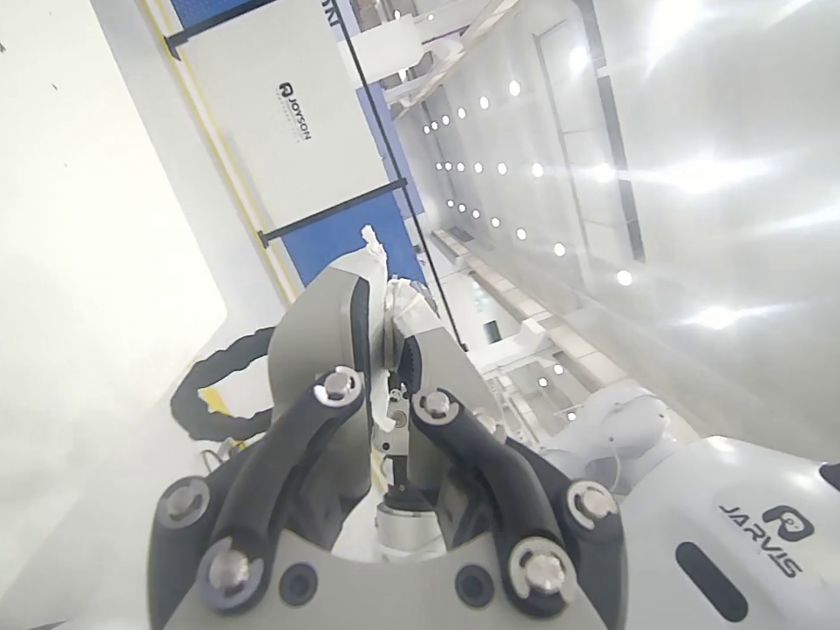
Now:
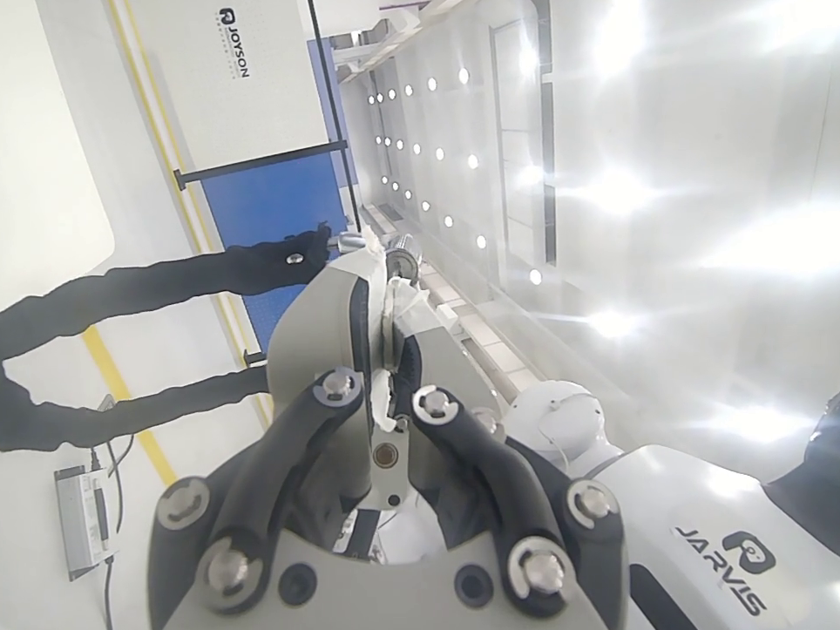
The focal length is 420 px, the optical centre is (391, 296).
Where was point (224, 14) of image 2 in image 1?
[283, 88]
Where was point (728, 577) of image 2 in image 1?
[766, 545]
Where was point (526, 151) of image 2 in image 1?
[593, 149]
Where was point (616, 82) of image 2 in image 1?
[677, 62]
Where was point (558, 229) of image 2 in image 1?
[641, 224]
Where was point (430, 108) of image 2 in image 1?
[485, 126]
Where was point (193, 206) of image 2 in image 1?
[278, 261]
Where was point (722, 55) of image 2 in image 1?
[787, 12]
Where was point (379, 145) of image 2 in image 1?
[440, 171]
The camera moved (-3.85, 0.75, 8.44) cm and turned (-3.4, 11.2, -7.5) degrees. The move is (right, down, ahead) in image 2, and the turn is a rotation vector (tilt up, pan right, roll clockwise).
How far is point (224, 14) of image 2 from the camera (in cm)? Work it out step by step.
Match in image 1: (283, 88)
Lens distortion: too large to triangulate
Depth by eye ≈ 241.8 cm
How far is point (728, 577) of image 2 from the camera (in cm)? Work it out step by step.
Match in image 1: (766, 545)
Lens distortion: too large to triangulate
Depth by eye ≈ 27.4 cm
